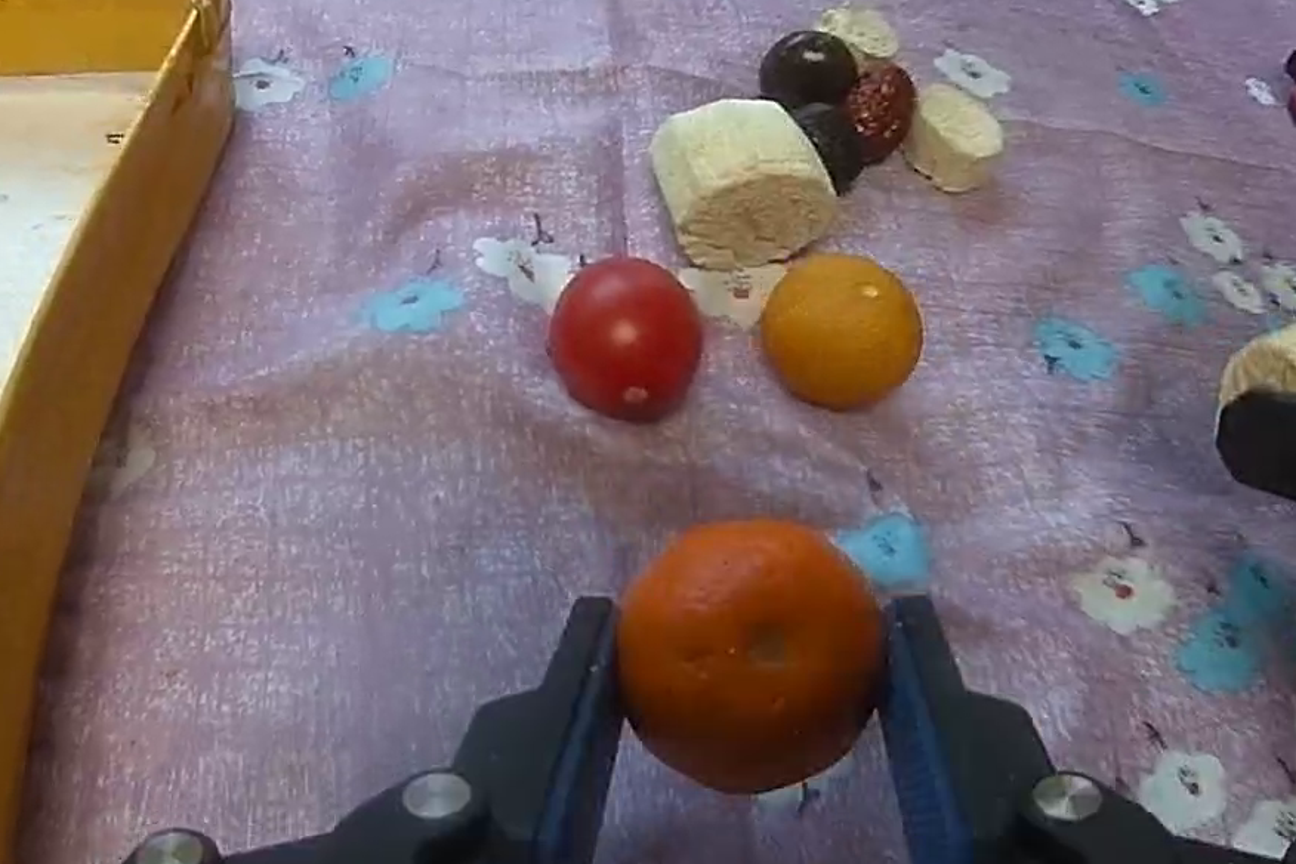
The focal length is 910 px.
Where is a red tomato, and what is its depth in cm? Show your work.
Pixel: (625, 339)
Opposite edges: (600, 413), (651, 262)
Size in pixels = √((651 − 600)² + (413 − 262)²) = 159 px
Physical size ≈ 3.0 cm
Depth = focal length × physical size / size in pixels = 910 × 3.0 / 159 = 17.2 cm
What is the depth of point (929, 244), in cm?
23.1
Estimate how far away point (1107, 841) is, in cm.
7.0
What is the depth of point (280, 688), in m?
0.13
